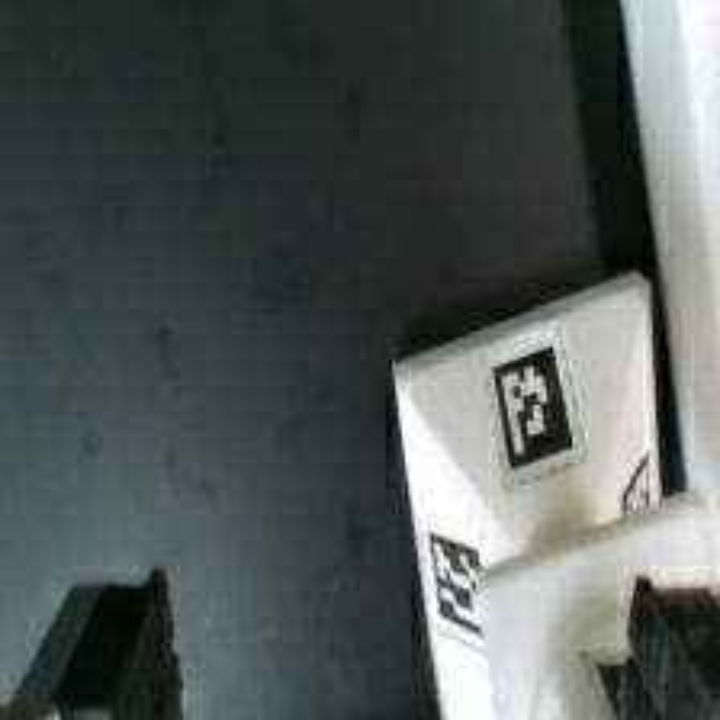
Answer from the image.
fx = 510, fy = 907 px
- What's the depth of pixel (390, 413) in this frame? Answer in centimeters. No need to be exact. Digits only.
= 19
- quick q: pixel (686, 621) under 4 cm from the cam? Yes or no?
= No.
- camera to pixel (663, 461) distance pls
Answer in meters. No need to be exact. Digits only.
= 0.18
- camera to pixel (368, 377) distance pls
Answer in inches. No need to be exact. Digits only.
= 7
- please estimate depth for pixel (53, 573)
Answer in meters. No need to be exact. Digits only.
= 0.20
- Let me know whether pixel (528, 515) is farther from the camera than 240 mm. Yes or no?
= No.
